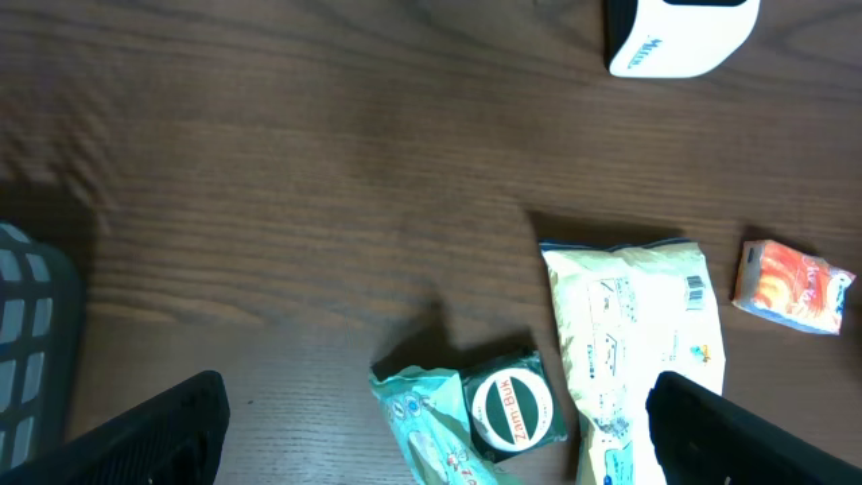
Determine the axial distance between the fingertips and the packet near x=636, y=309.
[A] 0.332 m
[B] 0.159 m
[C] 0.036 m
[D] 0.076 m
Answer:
[B] 0.159 m
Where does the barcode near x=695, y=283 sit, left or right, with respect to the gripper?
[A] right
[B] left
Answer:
[A] right
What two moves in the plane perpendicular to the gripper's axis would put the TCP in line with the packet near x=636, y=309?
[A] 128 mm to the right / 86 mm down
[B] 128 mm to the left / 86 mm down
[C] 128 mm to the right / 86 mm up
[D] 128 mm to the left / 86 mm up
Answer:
[A] 128 mm to the right / 86 mm down
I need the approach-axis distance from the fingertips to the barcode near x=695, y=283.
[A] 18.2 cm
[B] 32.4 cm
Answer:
[A] 18.2 cm
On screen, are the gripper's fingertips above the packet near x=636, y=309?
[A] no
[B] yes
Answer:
[A] no
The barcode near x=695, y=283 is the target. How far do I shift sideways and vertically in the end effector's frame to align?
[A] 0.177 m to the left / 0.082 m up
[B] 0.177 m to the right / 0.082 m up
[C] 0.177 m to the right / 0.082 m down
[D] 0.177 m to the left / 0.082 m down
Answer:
[C] 0.177 m to the right / 0.082 m down
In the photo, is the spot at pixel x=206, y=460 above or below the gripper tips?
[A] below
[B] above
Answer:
[A] below
